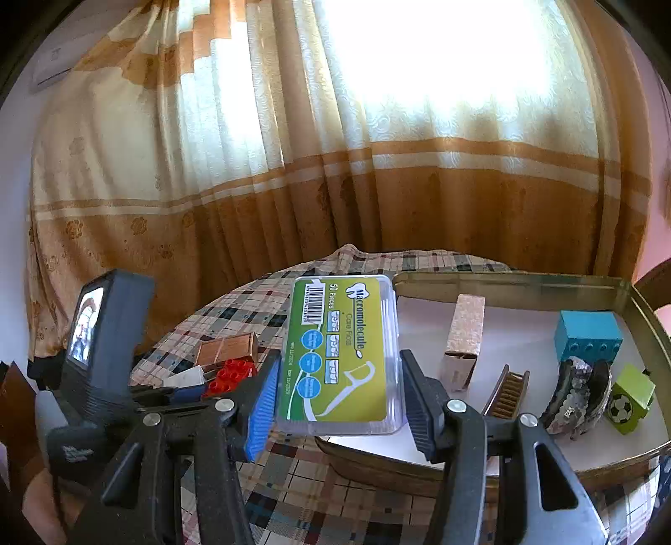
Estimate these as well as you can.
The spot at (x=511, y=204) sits 40 centimetres from the camera.
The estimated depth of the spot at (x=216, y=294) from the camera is 127 centimetres.
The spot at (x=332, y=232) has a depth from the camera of 72 centimetres.
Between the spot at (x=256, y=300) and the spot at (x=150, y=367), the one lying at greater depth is the spot at (x=256, y=300).
